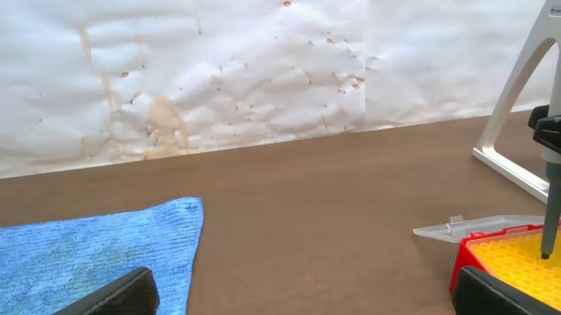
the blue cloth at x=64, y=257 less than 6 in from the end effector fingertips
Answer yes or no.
no
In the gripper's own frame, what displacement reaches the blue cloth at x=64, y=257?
left: 11.2 in, down: 6.9 in and forward: 7.3 in
